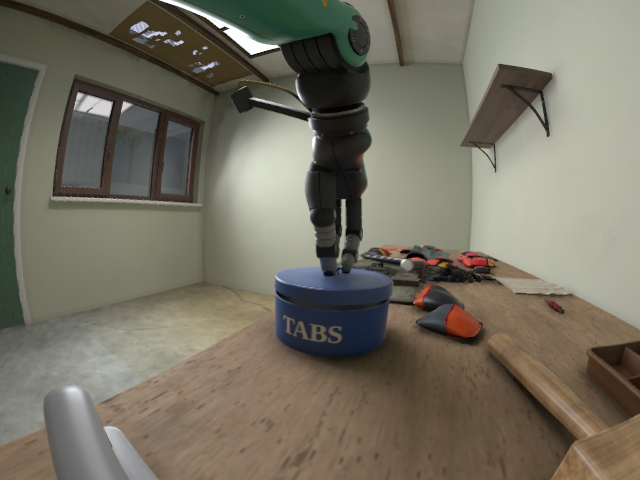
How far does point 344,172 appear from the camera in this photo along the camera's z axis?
30.6 cm

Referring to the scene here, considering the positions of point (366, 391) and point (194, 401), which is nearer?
point (194, 401)

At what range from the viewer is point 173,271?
2728 mm

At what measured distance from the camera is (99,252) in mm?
1832

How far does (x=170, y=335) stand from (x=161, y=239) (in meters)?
1.33

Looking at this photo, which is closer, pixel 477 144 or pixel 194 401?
pixel 194 401

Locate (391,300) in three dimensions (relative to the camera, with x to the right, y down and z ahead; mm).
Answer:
(140, 119, 505)

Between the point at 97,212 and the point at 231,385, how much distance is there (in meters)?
2.48

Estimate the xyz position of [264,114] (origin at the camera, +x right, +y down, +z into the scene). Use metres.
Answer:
(-0.627, -1.419, 2.761)

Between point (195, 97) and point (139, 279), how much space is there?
87.02 inches

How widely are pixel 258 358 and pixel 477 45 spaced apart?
7.498 feet

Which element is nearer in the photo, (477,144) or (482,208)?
(477,144)

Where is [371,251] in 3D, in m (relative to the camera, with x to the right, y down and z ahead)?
(0.219, 0.049, 1.125)

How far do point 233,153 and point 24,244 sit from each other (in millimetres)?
2410

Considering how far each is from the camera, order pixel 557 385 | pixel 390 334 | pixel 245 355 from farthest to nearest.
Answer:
1. pixel 390 334
2. pixel 245 355
3. pixel 557 385

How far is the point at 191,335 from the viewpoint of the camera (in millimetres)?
1663

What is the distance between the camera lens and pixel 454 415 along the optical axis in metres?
0.17

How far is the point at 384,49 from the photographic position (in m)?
2.02

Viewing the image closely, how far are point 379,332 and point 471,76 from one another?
2.42 metres

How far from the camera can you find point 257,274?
9.487 ft

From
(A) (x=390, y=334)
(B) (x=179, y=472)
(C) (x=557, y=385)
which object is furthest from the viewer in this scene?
(A) (x=390, y=334)

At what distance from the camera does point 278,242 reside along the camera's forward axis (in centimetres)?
277.6

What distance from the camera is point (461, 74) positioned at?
2.02 m
